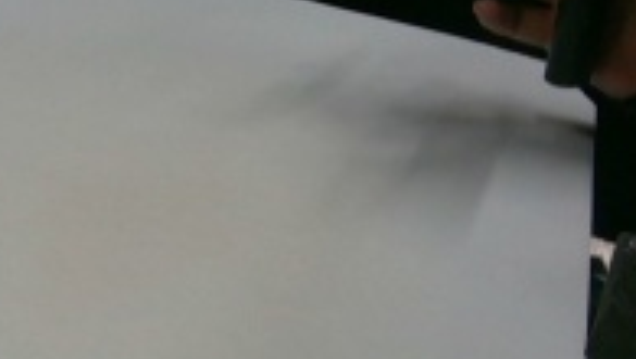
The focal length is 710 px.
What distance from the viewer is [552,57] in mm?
419

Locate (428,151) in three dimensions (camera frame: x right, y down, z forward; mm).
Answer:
(58, -15, 415)

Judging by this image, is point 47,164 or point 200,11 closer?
point 47,164

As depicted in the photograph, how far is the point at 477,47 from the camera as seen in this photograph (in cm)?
61.1

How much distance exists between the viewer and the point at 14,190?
288 mm

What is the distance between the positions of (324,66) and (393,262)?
0.225m

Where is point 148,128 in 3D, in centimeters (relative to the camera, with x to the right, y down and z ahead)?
(-8.9, -2.7, 36.6)

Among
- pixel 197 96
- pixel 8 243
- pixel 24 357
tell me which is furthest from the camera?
pixel 197 96

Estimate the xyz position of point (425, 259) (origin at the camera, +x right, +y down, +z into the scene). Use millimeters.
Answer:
(44, 35, 315)

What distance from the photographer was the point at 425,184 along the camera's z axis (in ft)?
1.243

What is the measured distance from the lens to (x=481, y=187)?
0.388 metres

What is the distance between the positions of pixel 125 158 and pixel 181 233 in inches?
2.56

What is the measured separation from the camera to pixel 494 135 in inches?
17.82

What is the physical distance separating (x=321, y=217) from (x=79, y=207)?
0.108 meters

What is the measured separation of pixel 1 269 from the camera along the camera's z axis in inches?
9.51

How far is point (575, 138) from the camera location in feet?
1.561

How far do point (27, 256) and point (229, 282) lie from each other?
0.078 metres

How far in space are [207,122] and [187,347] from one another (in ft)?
0.583

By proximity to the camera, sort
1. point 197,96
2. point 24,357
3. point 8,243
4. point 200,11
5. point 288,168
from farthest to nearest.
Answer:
point 200,11
point 197,96
point 288,168
point 8,243
point 24,357

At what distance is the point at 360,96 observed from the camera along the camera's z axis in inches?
18.35

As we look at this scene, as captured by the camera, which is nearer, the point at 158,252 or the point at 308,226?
the point at 158,252

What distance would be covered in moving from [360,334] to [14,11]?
0.358 meters

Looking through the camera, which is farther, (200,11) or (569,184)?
(200,11)
